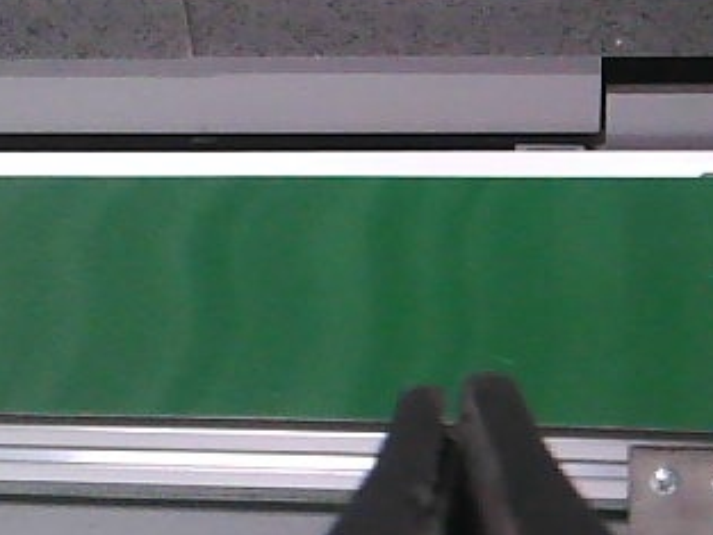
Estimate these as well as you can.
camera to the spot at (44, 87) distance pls Maybe 64.7 centimeters.
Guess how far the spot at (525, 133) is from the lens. Roughly 62.0 centimeters from the viewpoint.
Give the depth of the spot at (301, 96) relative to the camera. Maybe 62.4 centimeters.
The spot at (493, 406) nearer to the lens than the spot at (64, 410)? Yep.
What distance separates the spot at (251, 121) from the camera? Maybe 63.9 centimeters.
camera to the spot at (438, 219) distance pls Roughly 40.8 centimeters from the viewpoint.
